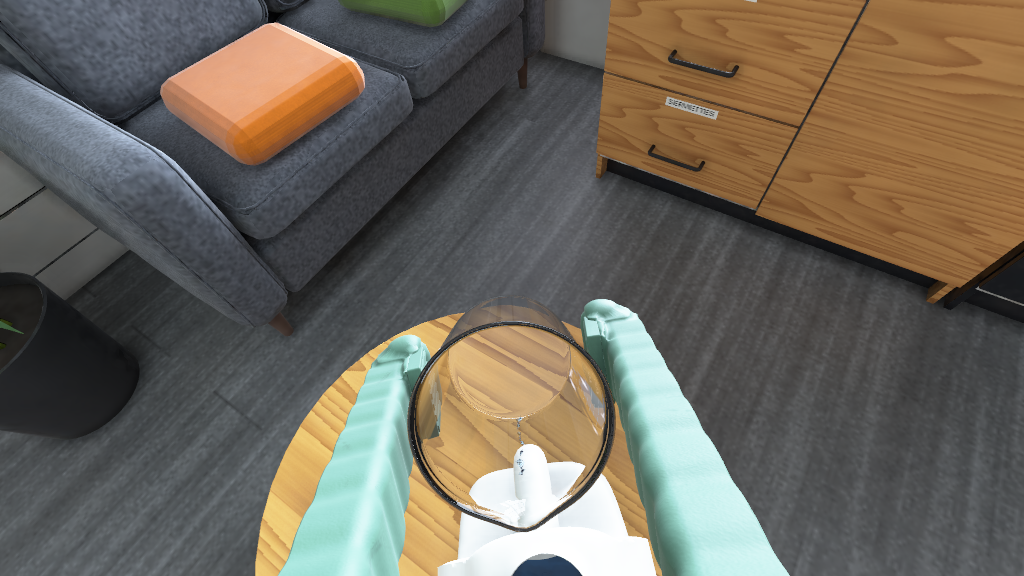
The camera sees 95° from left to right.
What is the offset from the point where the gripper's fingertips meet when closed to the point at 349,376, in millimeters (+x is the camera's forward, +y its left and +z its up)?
(357, 203, -76)

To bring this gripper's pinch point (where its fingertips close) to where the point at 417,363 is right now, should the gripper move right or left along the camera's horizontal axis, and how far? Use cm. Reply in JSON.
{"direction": "left", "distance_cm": 3.9}

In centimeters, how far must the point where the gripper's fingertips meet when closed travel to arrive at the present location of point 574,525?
19.1

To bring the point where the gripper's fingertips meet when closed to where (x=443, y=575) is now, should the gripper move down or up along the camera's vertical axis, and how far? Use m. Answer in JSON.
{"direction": "down", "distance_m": 0.129}

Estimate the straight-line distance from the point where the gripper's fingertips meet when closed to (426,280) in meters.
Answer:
1.07

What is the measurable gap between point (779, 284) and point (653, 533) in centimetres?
125.6

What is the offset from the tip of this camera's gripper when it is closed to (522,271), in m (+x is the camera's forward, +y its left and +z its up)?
(1.033, -0.030, 0.080)

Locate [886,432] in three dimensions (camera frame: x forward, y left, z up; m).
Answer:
(0.974, -0.781, -0.301)

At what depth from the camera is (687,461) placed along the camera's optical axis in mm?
103

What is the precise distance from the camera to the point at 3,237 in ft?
3.81

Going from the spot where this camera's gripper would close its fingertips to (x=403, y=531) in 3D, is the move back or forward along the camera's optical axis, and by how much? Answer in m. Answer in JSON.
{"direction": "back", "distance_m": 0.099}

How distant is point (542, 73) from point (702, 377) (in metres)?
1.25

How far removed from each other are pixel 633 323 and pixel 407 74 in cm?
108.5

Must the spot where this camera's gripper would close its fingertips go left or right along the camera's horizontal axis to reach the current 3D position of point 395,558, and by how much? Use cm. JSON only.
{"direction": "left", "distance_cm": 2.8}

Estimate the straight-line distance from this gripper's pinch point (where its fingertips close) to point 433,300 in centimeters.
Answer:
102.5

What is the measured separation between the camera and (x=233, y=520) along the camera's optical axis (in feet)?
3.21

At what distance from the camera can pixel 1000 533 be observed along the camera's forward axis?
2.837 ft

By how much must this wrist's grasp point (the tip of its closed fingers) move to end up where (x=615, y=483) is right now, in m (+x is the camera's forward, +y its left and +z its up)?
(0.267, -0.112, -0.173)

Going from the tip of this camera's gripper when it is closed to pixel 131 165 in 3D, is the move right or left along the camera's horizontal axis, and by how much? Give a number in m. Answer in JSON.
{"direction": "left", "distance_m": 0.574}

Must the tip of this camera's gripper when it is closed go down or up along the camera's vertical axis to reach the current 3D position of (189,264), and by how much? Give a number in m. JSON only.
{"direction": "up", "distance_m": 0.077}
